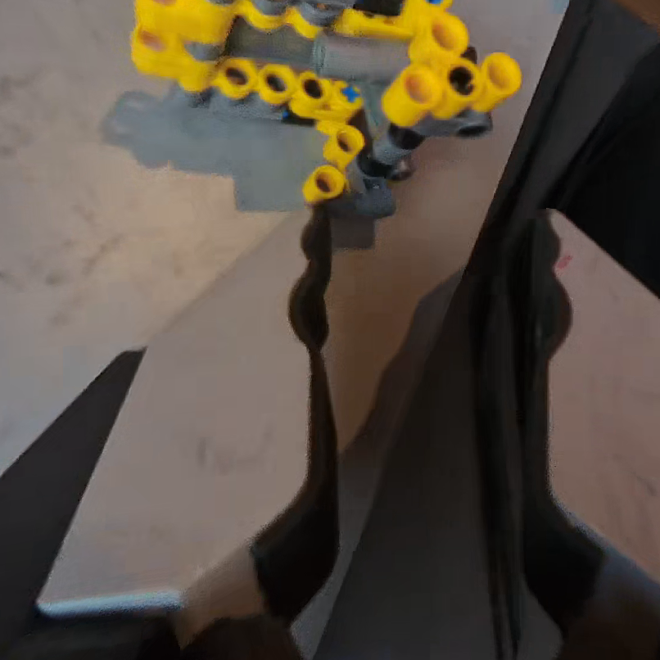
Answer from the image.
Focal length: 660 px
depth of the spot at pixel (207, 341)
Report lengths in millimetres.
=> 99
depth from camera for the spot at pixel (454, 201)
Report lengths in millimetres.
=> 169
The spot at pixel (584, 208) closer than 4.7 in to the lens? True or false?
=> false
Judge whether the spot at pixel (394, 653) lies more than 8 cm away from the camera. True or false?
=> true
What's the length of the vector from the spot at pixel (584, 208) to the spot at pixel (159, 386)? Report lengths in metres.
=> 0.213
